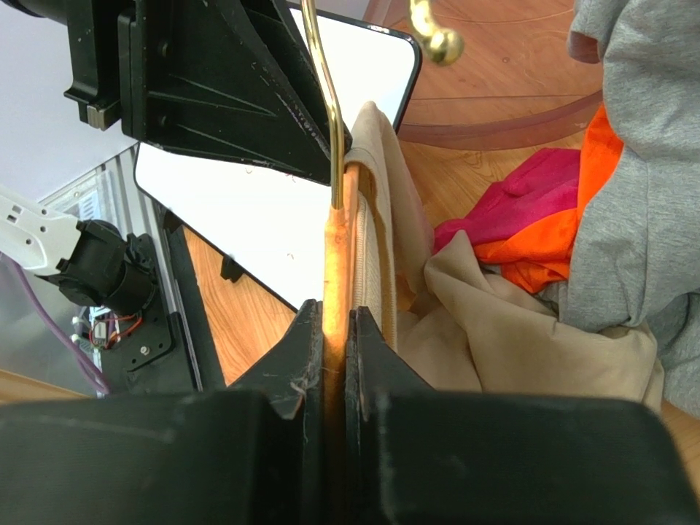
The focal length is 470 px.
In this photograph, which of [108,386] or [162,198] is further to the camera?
[162,198]

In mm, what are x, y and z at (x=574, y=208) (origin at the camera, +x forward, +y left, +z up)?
(383, -182, 44)

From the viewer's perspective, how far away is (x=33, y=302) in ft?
2.310

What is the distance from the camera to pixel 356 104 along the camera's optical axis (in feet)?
1.462

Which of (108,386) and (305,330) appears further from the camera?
(108,386)

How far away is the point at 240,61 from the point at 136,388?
511mm

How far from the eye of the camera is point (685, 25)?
275 millimetres

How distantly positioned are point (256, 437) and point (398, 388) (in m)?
0.050

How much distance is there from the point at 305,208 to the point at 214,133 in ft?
1.006

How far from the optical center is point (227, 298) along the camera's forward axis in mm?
590

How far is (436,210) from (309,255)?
6.41 inches

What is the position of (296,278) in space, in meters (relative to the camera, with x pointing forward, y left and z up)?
(0.516, 0.059, -0.017)

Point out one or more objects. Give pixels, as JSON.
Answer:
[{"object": "thin orange plastic hanger", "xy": [335, 273]}]

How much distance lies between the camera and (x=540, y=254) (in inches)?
14.69

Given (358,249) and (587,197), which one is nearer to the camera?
(358,249)

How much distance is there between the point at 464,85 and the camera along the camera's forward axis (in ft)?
2.054

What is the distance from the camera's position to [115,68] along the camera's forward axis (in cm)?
17.2

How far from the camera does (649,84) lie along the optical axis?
317mm
